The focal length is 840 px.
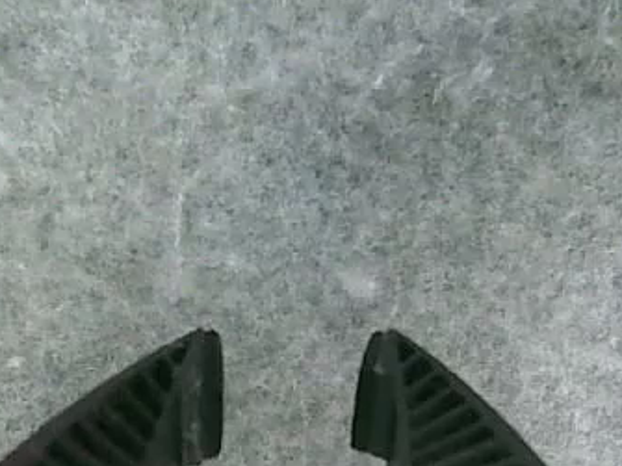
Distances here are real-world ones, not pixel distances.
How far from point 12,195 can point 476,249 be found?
10.2 cm

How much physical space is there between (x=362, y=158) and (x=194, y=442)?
80 mm

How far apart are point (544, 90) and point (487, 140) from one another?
0.64 inches

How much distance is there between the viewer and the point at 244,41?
172 millimetres

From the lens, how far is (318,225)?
185 mm

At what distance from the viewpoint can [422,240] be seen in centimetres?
19.0

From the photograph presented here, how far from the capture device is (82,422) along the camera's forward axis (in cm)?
10.7

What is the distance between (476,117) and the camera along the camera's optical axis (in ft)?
0.607

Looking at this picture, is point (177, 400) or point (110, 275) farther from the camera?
point (110, 275)

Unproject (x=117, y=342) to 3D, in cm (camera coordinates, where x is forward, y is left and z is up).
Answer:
(18.3, 4.2, -2.4)

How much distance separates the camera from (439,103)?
18.3 centimetres

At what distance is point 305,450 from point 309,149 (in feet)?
0.230

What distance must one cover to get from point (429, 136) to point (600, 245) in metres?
0.049

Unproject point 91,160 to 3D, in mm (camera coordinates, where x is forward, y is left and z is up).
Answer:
(173, 46, 15)

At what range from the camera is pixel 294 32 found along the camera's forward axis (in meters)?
0.174

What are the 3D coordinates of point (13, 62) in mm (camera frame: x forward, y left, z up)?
(165, 59, 34)

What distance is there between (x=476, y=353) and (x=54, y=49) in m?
0.115

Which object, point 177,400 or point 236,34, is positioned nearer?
point 177,400

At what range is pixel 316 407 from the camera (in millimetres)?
195

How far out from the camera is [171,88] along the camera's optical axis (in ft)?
0.564
